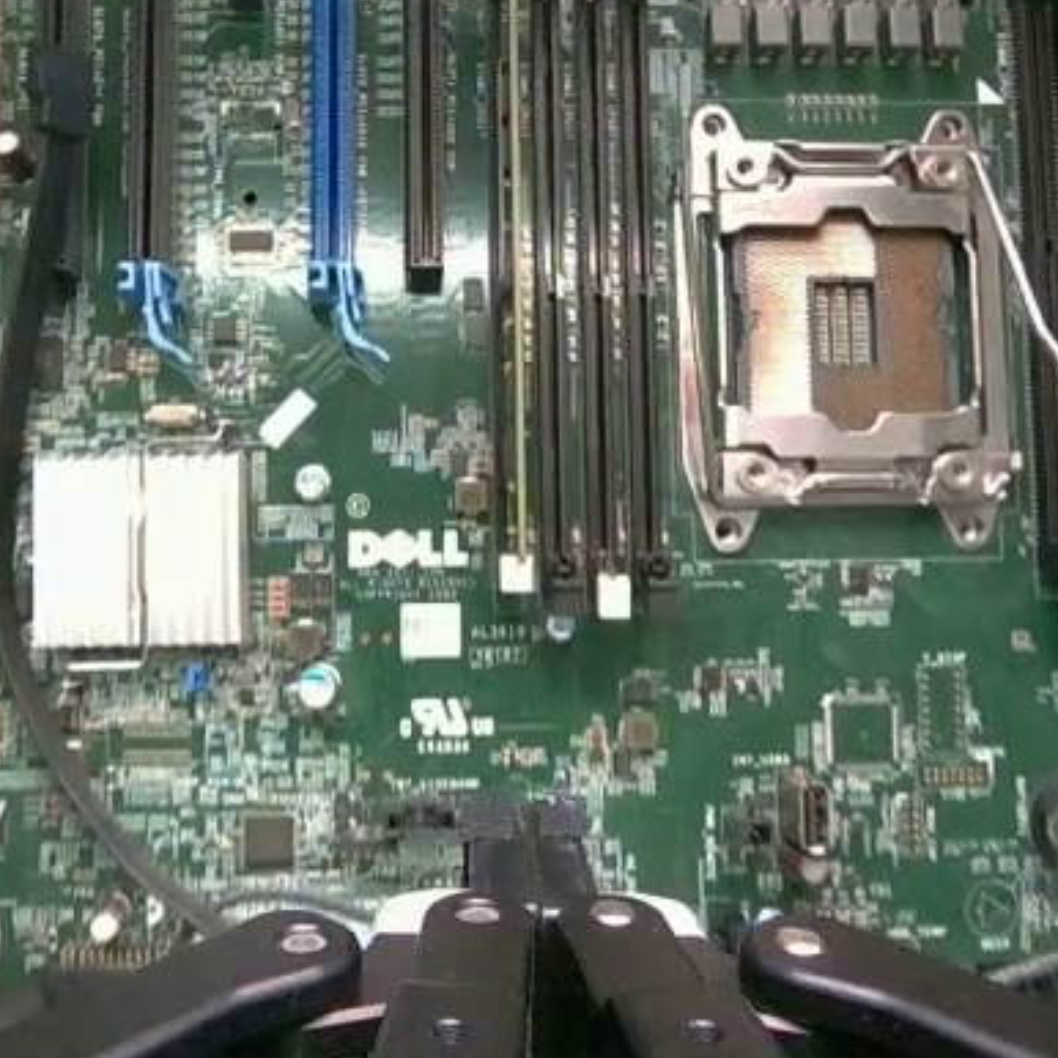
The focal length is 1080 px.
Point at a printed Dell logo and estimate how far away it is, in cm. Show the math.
Pixel: (404, 546)
Edges: (346, 549), (459, 549)
Size in pixels = 459 - 346 = 113 px
True size ≈ 2.5 cm
Distance from the camera = focal length × true size / size in pixels = 1080 × 2.5 / 113 = 23.9 cm
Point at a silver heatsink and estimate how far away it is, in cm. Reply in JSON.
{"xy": [138, 546], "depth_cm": 23.1}
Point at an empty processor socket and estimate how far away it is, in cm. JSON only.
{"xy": [853, 327], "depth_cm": 24.7}
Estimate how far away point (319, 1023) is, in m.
0.095
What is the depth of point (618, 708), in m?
0.241
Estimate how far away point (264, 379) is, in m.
0.244
